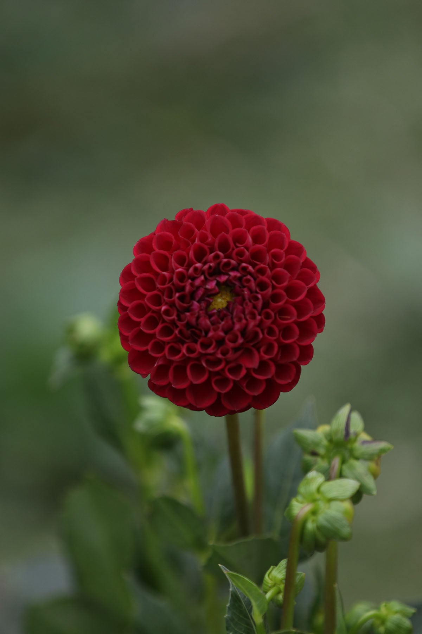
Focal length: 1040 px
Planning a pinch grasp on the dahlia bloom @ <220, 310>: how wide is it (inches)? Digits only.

2.0

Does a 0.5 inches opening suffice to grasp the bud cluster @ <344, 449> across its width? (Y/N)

N

